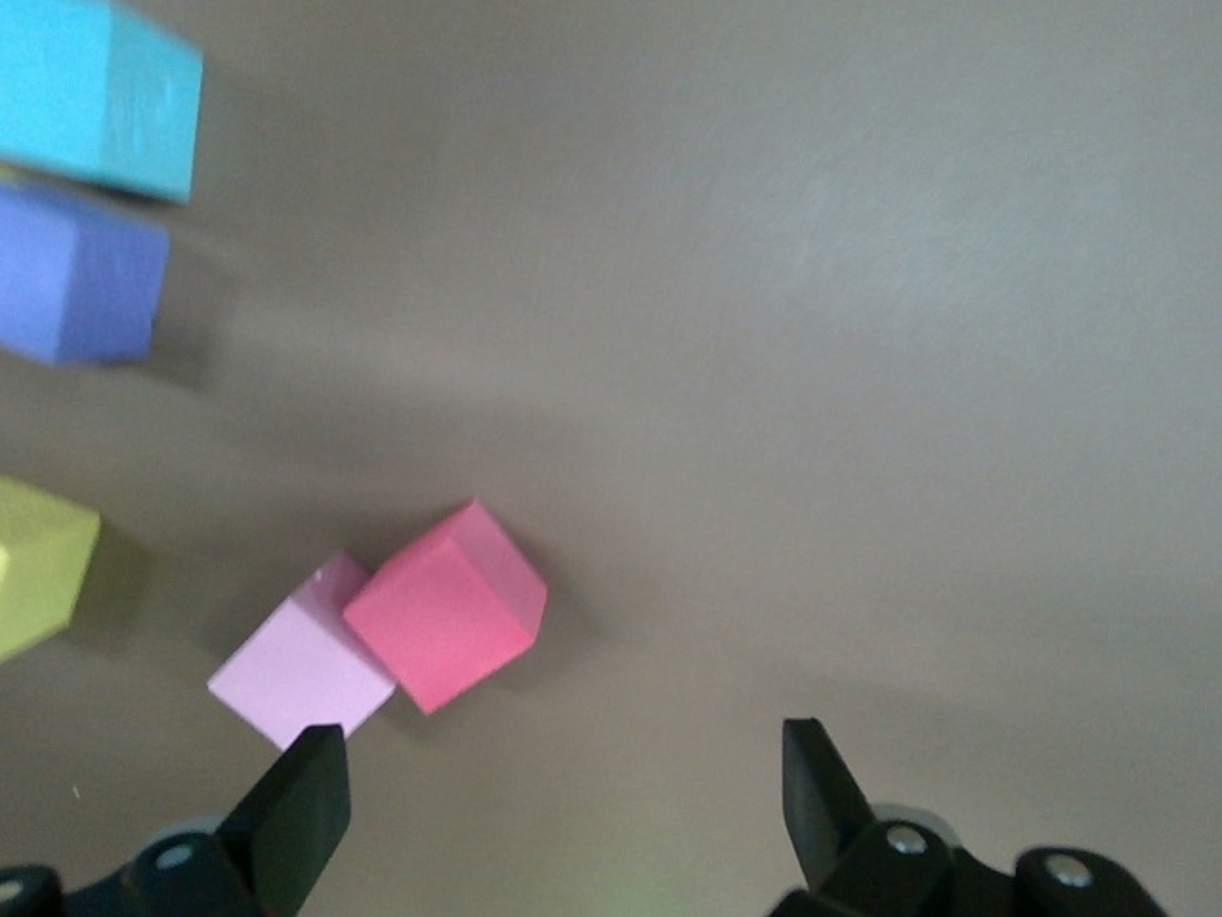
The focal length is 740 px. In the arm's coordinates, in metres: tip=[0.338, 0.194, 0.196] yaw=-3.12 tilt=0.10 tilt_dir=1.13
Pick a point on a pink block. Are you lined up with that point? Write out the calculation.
Pink block: pixel (451, 610)
Where the gripper would land: (606, 501)
Offset right in the picture ≈ -0.064 m
Offset up in the picture ≈ -0.033 m
Picture right, in the arm's axes = (cos(yaw), sin(yaw)) = (cos(-3.12), sin(-3.12)) = (-1.000, -0.022)
Picture up, in the arm's axes = (-sin(yaw), cos(yaw)) = (0.022, -1.000)
Move = offset right × picture right + offset up × picture up = -0.064 × (-1.000, -0.022) + (-0.033) × (0.022, -1.000) = (0.063, 0.034) m
New position = tip + move = (0.338, 0.194) + (0.063, 0.034) = (0.401, 0.228) m
Length of the move = √(0.063² + 0.034²) = 0.072 m
Lined up (within 0.02 m)? 0.072 ≥ 0.02, so no
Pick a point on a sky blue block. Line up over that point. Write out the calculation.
Sky blue block: pixel (100, 86)
Where the gripper would land: (606, 501)
Offset right in the picture ≈ -0.184 m
Offset up in the picture ≈ 0.176 m
Picture right, in the arm's axes = (cos(yaw), sin(yaw)) = (cos(-3.12), sin(-3.12)) = (-1.000, -0.022)
Picture up, in the arm's axes = (-sin(yaw), cos(yaw)) = (0.022, -1.000)
Move = offset right × picture right + offset up × picture up = -0.184 × (-1.000, -0.022) + 0.176 × (0.022, -1.000) = (0.188, -0.172) m
New position = tip + move = (0.338, 0.194) + (0.188, -0.172) = (0.526, 0.022) m
Length of the move = √(0.188² + (-0.172)²) = 0.255 m
Lined up to begin with (within 0.02 m)? 0.255 ≥ 0.02, so no
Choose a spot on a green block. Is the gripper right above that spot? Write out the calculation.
Green block: pixel (48, 533)
Where the gripper would land: (606, 501)
Offset right in the picture ≈ -0.256 m
Offset up in the picture ≈ -0.006 m
Picture right, in the arm's axes = (cos(yaw), sin(yaw)) = (cos(-3.12), sin(-3.12)) = (-1.000, -0.022)
Picture up, in the arm's axes = (-sin(yaw), cos(yaw)) = (0.022, -1.000)
Move = offset right × picture right + offset up × picture up = -0.256 × (-1.000, -0.022) + (-0.006) × (0.022, -1.000) = (0.256, 0.012) m
New position = tip + move = (0.338, 0.194) + (0.256, 0.012) = (0.594, 0.206) m
Length of the move = √(0.256² + 0.012²) = 0.256 m
Lined up (within 0.02 m)? 0.256 ≥ 0.02, so no
